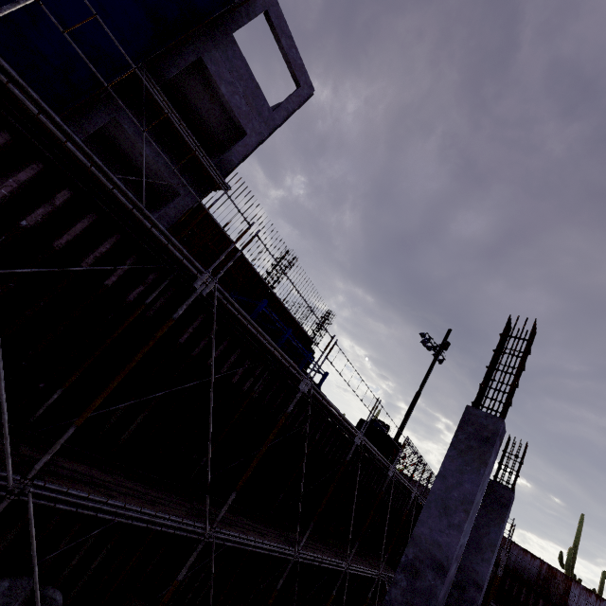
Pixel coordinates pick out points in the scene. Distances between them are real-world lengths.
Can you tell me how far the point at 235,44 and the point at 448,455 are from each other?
15.0 meters

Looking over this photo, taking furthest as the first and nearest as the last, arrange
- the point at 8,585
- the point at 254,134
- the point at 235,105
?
the point at 254,134, the point at 235,105, the point at 8,585

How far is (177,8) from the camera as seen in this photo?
8578 mm

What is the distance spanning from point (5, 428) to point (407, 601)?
6007 mm

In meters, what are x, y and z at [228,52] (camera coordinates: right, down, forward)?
(-2.83, -9.55, 11.55)

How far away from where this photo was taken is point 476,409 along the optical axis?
18.0 ft

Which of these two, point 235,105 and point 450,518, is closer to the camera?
point 450,518

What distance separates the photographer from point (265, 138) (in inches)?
531

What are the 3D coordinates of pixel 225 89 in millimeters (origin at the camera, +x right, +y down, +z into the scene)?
(-2989, -8269, 11734)

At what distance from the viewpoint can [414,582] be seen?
14.5ft

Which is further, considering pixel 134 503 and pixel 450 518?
pixel 134 503

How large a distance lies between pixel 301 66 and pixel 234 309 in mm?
13302

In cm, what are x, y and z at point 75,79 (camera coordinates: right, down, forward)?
(-558, -549, 742)

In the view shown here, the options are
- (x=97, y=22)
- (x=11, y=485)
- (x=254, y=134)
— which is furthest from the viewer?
(x=254, y=134)

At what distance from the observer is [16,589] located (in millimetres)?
5195

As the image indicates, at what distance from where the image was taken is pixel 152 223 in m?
5.05

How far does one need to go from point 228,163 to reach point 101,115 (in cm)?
439

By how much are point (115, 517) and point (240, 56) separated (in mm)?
14981

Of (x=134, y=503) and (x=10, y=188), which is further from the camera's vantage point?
(x=134, y=503)

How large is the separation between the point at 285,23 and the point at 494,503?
19.0 m

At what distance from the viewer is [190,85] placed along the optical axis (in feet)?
42.9

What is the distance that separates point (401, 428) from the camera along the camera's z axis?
2016cm

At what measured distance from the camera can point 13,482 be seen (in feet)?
13.6
